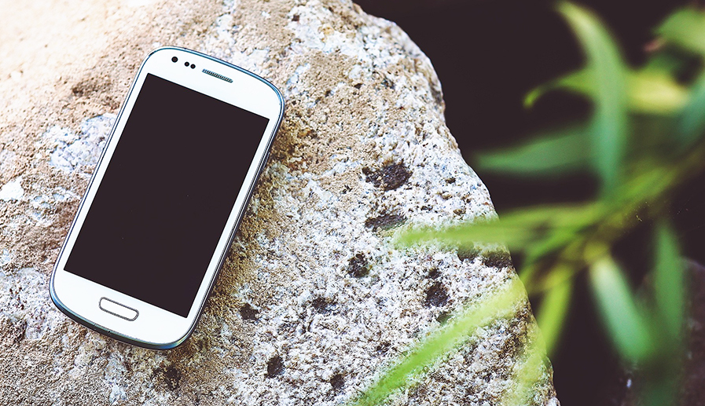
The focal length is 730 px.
Operator: Please tell me how long the smartphone at pixel (165, 198) is. Report lengths in mm.
Robot: 118 millimetres
Operator: Measure the blurred green leaf at pixel (512, 227) for me, longest side. Report lengths in mm.
Robot: 68 millimetres
Operator: In this image, is the smartphone at pixel (165, 198) narrower than 30 millimetres? Yes or no?
Robot: no
Operator: To pick up the blurred green leaf at pixel (512, 227), how wide is it across, in mm?
Robot: 12 millimetres
Operator: Work out how far the blurred green leaf at pixel (512, 227) is from the camera's viewpoint. Report lengths in mm.
Robot: 241 millimetres
